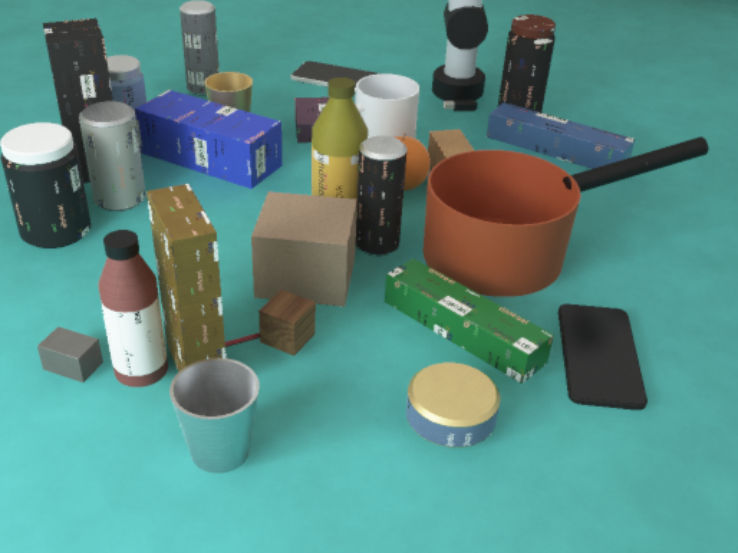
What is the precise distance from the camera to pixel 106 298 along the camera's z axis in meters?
0.770

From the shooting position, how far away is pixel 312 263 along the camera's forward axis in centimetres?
91.7

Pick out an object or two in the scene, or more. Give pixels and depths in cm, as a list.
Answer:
- cube (287, 322): 85.5 cm
- box (210, 138): 113.2 cm
- phone (600, 358): 88.4 cm
- can (112, 155): 103.7 cm

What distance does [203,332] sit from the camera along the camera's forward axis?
2.571 feet

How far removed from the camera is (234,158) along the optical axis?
3.706ft

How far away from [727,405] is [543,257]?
0.239 m

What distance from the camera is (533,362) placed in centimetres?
85.5

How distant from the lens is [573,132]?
4.031ft

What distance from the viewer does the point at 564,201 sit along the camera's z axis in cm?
102.3

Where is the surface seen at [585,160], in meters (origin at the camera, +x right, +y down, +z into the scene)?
(0.300, -0.161, 1.225)

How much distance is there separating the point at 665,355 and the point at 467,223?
0.246 metres

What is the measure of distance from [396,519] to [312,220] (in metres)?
0.352

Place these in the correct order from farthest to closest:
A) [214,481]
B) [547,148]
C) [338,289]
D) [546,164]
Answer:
[547,148], [546,164], [338,289], [214,481]

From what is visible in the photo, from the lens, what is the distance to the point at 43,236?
3.265 feet

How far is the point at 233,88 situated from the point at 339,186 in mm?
336

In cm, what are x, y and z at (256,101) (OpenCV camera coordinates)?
(-17.7, -27.4, 136.3)

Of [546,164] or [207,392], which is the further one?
[546,164]

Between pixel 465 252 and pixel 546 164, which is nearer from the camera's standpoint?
pixel 465 252
